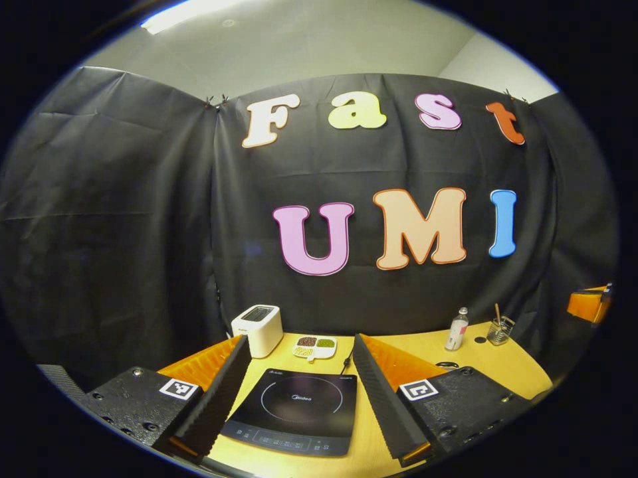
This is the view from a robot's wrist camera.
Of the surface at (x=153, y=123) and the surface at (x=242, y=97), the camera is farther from the surface at (x=242, y=97).
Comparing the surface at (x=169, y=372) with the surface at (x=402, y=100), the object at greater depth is the surface at (x=402, y=100).
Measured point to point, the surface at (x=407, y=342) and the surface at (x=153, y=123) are one hundred thirty-nine centimetres apart.
